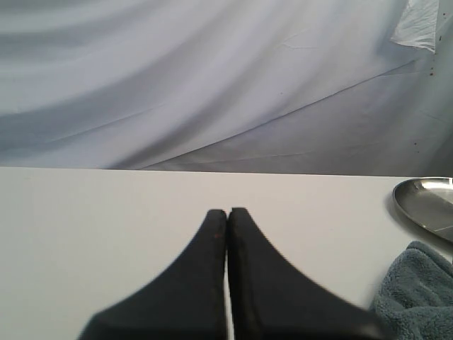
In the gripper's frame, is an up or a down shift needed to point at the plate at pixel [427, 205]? down
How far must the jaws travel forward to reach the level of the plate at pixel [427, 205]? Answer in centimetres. 28.0 cm
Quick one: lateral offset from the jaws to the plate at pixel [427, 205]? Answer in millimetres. 246 mm to the right
